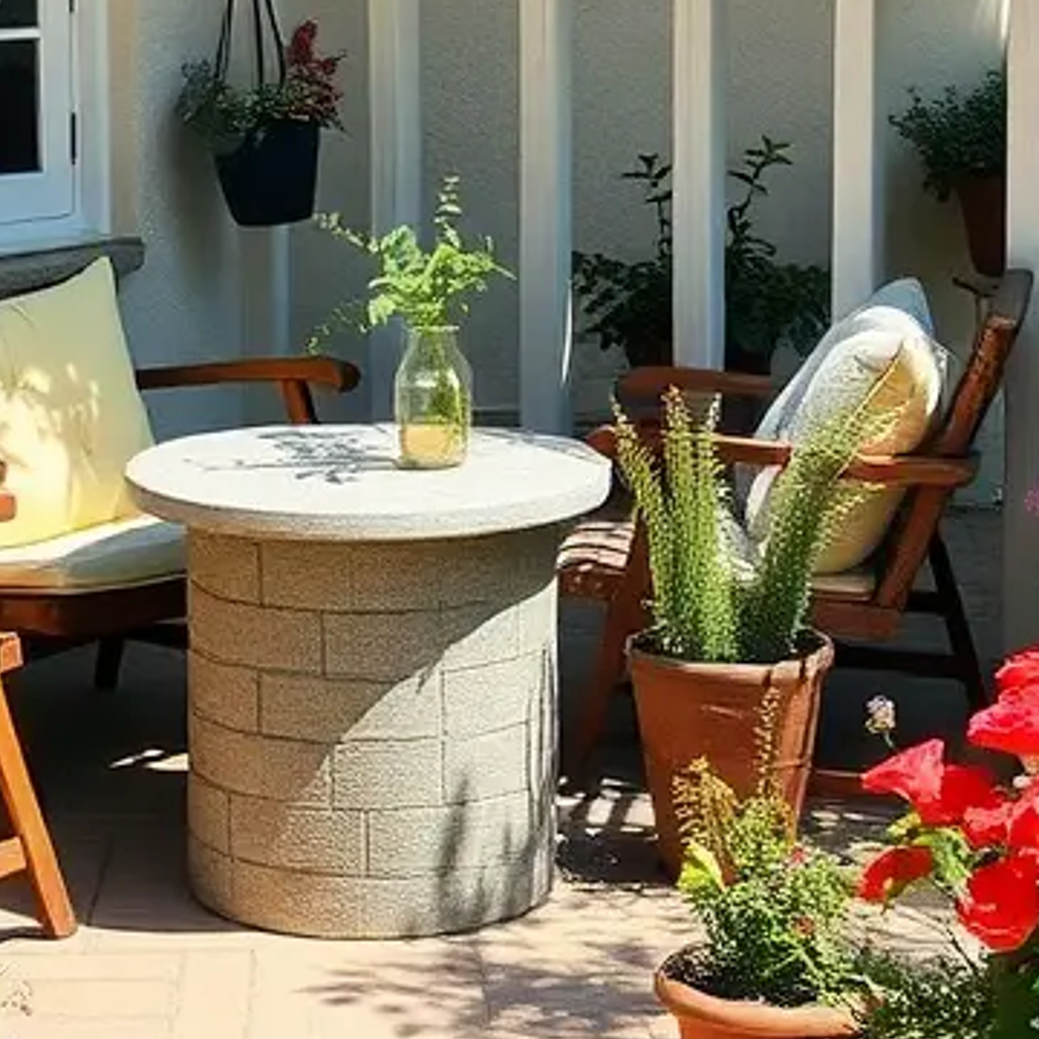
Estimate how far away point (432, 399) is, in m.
5.070
